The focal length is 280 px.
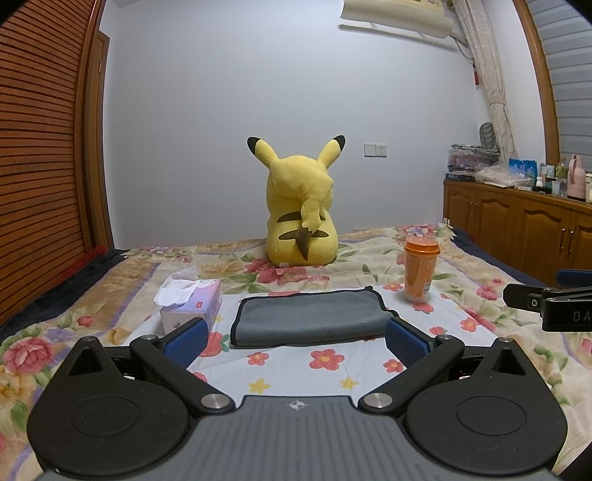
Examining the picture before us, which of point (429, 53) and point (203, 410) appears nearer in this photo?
point (203, 410)

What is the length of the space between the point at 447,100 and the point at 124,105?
7.963 feet

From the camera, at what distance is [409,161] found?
180.9 centimetres

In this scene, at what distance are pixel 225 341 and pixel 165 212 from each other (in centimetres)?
157.2

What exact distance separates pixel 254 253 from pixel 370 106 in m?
1.404

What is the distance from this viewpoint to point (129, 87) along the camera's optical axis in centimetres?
141.3

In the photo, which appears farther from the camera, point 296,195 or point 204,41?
point 204,41

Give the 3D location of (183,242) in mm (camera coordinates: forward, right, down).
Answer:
(1811, -809, -102)

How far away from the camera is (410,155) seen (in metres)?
1.794

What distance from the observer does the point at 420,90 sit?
165.1cm

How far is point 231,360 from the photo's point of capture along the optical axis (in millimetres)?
404

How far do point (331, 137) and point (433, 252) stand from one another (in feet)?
4.698

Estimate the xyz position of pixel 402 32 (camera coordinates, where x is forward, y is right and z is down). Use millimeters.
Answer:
(1493, 797, -1739)

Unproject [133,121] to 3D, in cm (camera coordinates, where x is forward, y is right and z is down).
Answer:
(150.2, -116.6, -94.5)

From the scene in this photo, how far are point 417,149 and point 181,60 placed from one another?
1815mm

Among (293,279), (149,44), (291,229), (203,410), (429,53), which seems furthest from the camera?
(429,53)

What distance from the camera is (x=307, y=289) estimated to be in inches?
27.42

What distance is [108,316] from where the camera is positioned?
1.690 ft

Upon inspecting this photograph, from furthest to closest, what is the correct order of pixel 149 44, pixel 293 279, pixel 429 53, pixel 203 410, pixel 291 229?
1. pixel 429 53
2. pixel 149 44
3. pixel 291 229
4. pixel 293 279
5. pixel 203 410

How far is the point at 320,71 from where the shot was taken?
1.567 m

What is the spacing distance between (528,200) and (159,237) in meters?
2.320

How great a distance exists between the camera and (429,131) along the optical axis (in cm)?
174.7

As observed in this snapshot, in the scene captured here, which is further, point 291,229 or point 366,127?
point 366,127
